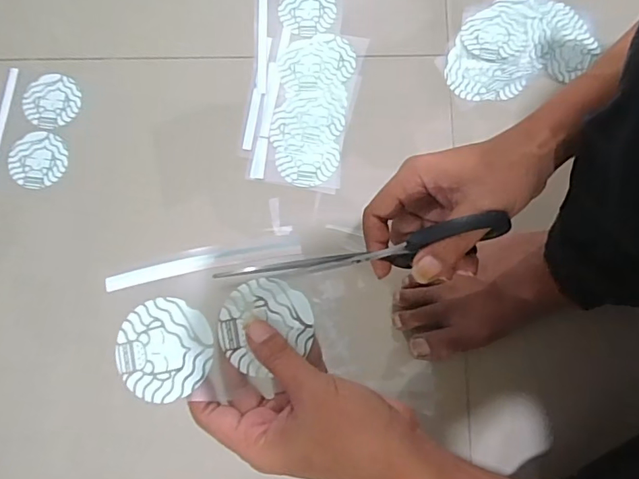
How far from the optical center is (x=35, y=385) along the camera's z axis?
0.509 m

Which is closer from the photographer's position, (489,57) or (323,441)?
(323,441)

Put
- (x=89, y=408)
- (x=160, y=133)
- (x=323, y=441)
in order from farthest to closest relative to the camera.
(x=160, y=133)
(x=89, y=408)
(x=323, y=441)

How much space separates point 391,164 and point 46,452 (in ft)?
1.569

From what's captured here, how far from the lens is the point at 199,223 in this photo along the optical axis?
537 millimetres

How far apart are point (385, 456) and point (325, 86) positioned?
1.369 ft

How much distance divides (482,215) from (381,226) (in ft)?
0.257

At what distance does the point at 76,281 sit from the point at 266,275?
289 mm

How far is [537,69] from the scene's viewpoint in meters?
0.578

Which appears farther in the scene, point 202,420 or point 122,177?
point 122,177

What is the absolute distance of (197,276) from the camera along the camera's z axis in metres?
0.340

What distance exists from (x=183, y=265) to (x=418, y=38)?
1.365ft

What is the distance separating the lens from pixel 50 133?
554 mm

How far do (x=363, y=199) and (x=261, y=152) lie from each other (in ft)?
0.414

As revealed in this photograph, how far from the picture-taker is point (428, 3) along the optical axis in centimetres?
60.6

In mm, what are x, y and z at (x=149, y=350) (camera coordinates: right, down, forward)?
(-115, 75, 329)

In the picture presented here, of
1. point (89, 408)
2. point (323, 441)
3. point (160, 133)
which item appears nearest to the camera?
point (323, 441)

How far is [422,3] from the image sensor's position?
605mm

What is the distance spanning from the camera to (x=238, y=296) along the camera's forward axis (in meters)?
0.346

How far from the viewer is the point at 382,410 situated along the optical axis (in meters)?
0.305

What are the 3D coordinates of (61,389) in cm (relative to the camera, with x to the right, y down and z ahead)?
(-27.2, 15.8, 50.8)

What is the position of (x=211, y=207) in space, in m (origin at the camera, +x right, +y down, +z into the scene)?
(-0.120, -0.036, 0.540)

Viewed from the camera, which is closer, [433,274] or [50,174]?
[433,274]
